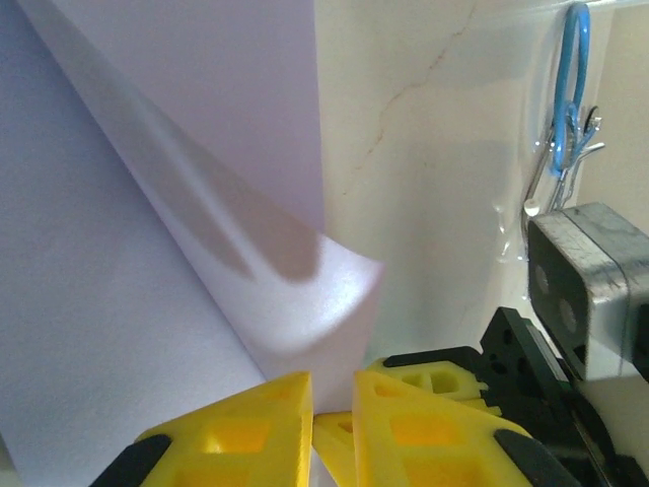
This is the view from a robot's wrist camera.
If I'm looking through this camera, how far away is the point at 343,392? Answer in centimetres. 15.8 centimeters.
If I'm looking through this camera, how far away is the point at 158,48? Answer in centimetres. 8.8 centimeters.
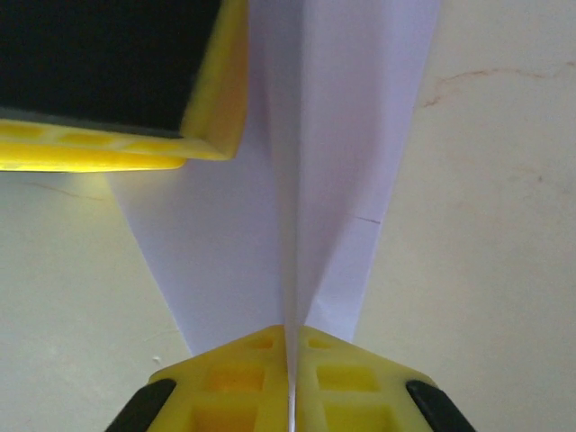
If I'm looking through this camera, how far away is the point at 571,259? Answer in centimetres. 11.3 centimeters.
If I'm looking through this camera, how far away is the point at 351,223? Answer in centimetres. 11.3 centimeters.
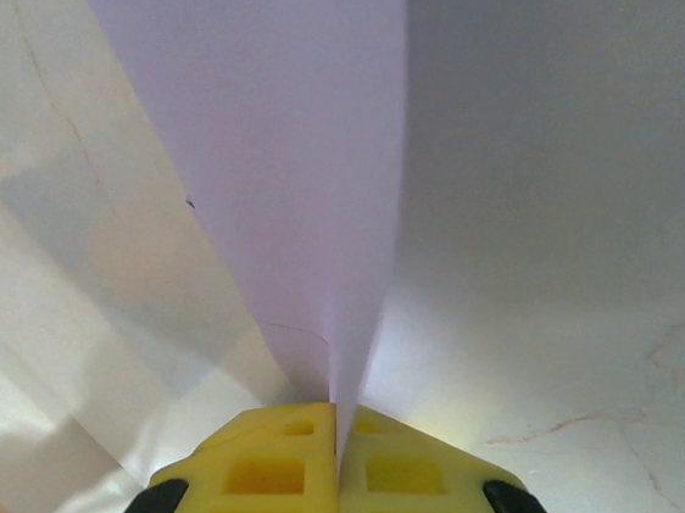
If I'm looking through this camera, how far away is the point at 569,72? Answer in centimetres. 6.3 centimeters.
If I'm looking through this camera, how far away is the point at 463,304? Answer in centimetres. 9.8 centimeters.
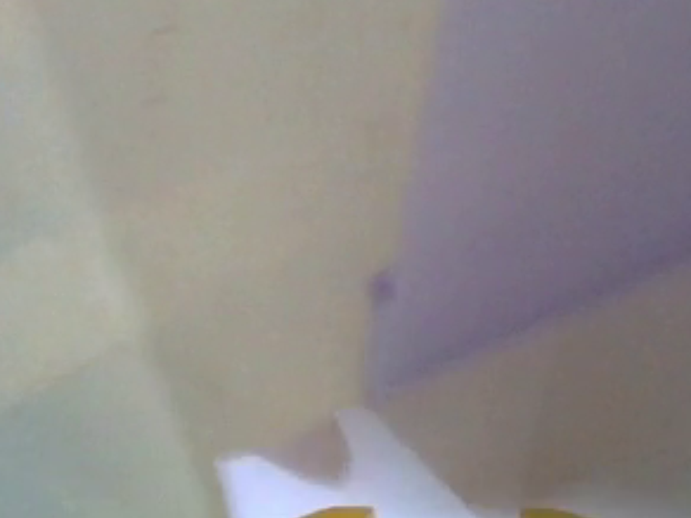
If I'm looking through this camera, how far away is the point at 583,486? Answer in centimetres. 11.1 centimeters.
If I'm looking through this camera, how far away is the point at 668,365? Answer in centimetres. 9.5 centimeters.
